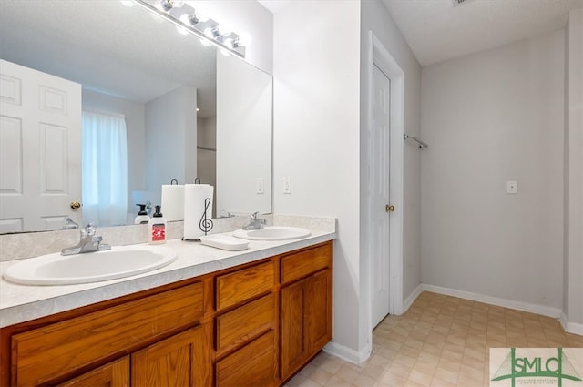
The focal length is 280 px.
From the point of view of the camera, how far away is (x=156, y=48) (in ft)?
4.85

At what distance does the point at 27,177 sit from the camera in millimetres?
1055

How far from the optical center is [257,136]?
2.04 m

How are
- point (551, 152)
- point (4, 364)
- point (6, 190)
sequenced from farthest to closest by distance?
point (551, 152) > point (6, 190) > point (4, 364)

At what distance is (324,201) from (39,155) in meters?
1.42

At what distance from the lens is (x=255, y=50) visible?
1.98m

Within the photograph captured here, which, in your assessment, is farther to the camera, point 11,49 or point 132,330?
point 11,49

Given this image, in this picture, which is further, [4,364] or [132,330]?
[132,330]

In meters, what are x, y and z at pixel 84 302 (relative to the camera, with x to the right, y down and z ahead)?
(-0.54, 0.29, 0.73)

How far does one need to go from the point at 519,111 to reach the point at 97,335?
3.29 m

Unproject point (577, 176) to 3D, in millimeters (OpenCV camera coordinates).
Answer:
(2083, -126, 2029)

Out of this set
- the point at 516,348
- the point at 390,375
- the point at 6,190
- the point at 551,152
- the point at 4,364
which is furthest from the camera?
the point at 551,152

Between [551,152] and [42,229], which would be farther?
[551,152]

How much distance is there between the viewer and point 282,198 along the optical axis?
2.03 m

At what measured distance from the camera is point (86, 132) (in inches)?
47.2

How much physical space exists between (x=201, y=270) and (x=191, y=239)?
1.57 feet

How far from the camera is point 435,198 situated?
2.92m

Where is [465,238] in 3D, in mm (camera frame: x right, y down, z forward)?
(1725, 444, 2766)

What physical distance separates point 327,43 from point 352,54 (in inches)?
8.8

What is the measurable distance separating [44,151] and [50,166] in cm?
6

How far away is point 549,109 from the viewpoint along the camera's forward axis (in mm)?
2354

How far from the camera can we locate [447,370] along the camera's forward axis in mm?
1620

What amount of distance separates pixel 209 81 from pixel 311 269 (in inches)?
51.4
